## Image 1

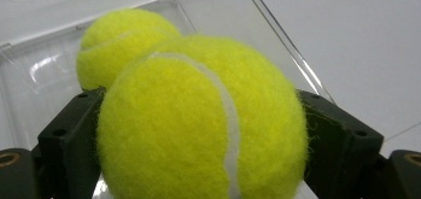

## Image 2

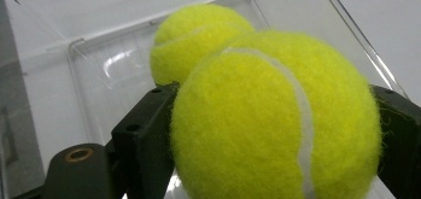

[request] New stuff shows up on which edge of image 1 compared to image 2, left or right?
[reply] Right.
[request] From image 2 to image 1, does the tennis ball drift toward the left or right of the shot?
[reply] Left.
